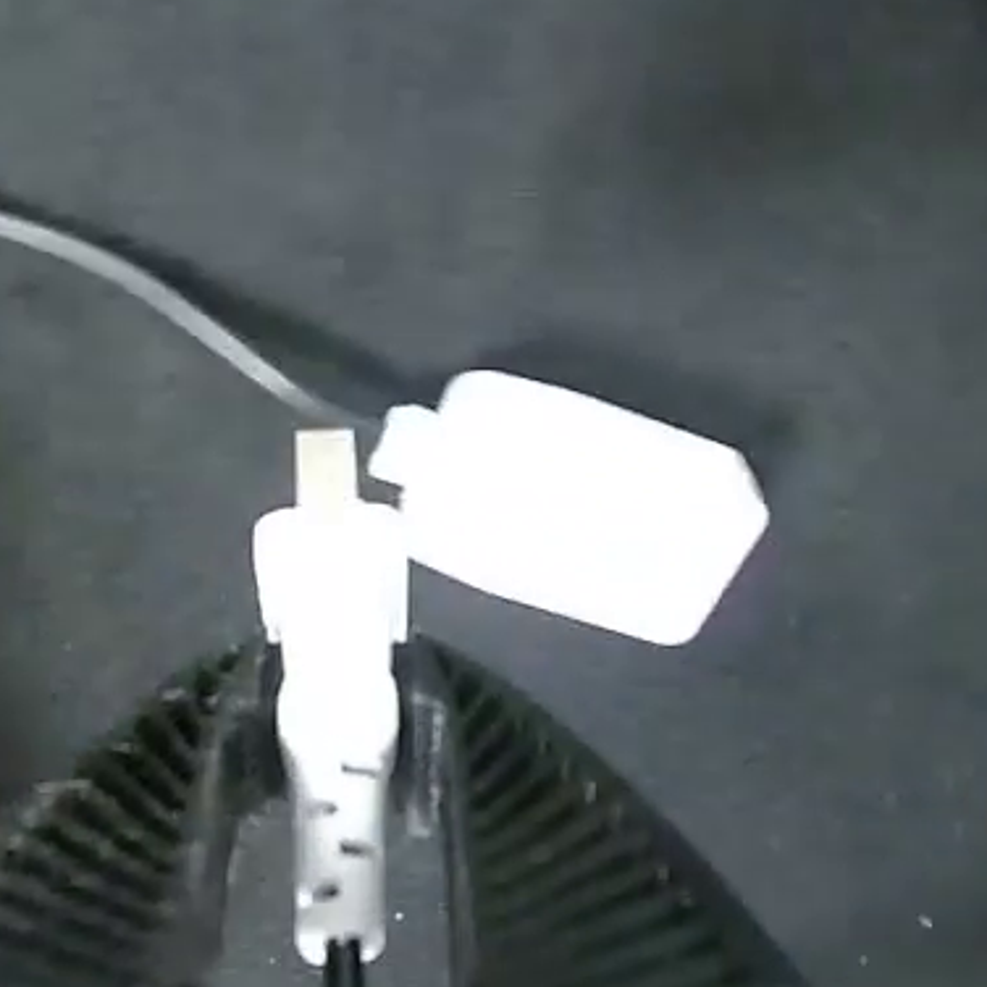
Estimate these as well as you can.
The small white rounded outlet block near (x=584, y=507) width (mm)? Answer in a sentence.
The estimated width of the small white rounded outlet block near (x=584, y=507) is 34 mm.
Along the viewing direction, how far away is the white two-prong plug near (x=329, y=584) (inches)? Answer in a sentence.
Along the camera's viewing axis, the white two-prong plug near (x=329, y=584) is 4.6 in out.
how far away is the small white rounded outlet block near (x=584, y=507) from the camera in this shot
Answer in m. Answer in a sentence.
Along the camera's viewing axis, the small white rounded outlet block near (x=584, y=507) is 0.178 m out.
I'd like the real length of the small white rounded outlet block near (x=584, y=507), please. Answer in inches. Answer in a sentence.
The real-world length of the small white rounded outlet block near (x=584, y=507) comes to approximately 2.3 in.
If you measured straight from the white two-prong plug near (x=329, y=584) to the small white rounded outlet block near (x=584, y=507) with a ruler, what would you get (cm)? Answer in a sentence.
The distance separating the white two-prong plug near (x=329, y=584) and the small white rounded outlet block near (x=584, y=507) is roughly 7.0 cm.
